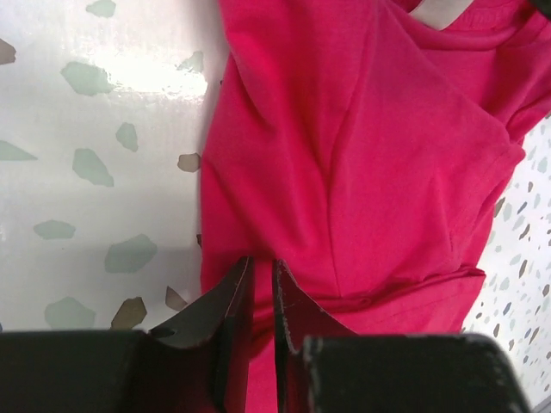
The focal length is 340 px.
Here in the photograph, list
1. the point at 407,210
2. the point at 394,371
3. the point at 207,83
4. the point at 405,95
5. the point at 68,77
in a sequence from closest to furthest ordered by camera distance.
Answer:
1. the point at 394,371
2. the point at 68,77
3. the point at 207,83
4. the point at 405,95
5. the point at 407,210

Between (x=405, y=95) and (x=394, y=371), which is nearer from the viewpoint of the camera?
(x=394, y=371)

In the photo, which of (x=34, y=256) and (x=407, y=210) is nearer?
(x=34, y=256)

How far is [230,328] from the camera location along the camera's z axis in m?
0.076

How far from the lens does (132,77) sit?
0.113 m

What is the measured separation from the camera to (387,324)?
0.203 m

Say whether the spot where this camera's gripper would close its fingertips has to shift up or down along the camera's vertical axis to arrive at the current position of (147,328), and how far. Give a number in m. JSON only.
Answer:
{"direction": "down", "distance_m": 0.026}

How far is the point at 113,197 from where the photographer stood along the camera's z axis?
0.121 metres

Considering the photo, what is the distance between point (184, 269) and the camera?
0.143 metres

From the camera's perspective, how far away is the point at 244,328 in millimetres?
90

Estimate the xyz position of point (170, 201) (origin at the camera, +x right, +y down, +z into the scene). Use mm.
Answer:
(-44, -3, 132)

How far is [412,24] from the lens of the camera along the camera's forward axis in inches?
6.38

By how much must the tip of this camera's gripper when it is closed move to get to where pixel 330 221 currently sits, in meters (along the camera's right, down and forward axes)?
(0.032, -0.018, 0.014)

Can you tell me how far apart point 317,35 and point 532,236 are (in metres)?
0.331

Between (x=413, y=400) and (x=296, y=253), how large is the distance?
0.127 metres

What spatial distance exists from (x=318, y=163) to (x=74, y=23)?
0.101 meters

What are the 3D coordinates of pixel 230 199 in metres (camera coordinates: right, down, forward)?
(-0.021, -0.004, 0.139)

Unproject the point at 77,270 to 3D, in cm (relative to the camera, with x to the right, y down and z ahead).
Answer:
(-7.4, 2.2, 12.1)

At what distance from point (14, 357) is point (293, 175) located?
0.390ft

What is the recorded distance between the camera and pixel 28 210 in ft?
0.356

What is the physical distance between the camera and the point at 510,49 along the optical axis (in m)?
0.205

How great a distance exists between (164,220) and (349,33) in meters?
0.102

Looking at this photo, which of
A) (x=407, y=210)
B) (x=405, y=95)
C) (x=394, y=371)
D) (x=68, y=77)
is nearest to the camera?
(x=394, y=371)

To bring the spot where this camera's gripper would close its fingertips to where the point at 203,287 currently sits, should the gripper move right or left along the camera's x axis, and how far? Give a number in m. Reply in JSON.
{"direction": "left", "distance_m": 0.026}

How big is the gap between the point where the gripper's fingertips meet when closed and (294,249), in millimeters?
17

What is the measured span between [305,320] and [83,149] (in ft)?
0.300

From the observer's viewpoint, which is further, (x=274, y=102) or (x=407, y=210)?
(x=407, y=210)
